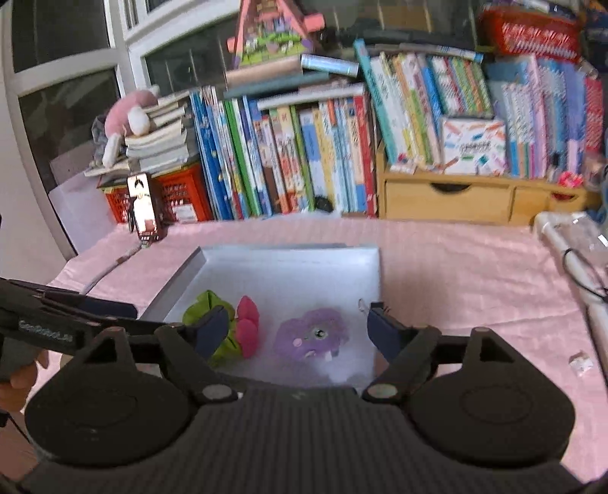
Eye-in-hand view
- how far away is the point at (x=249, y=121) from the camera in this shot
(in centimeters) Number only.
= 51.2
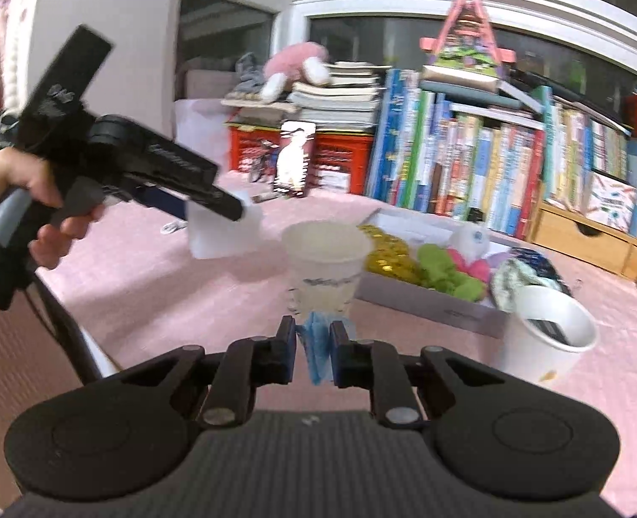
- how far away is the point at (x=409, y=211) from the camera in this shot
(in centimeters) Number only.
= 64.0
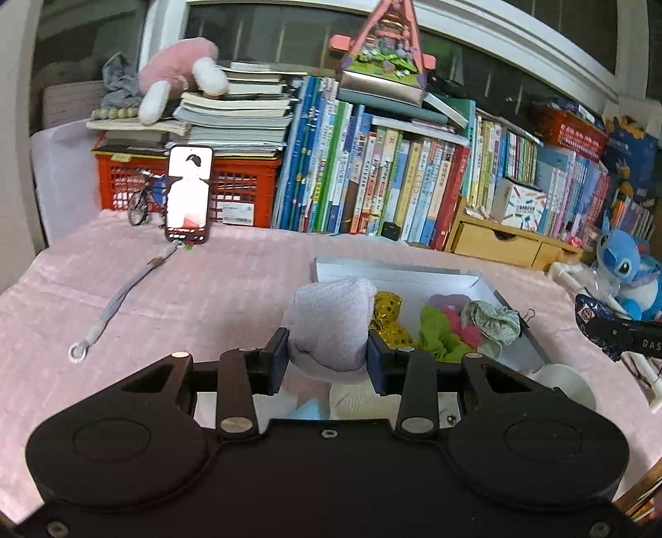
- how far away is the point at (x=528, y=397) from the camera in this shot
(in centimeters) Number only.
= 6.0
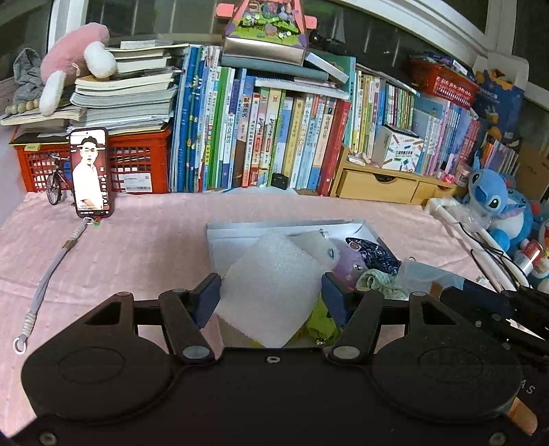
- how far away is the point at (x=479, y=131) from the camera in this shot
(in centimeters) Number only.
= 58.3
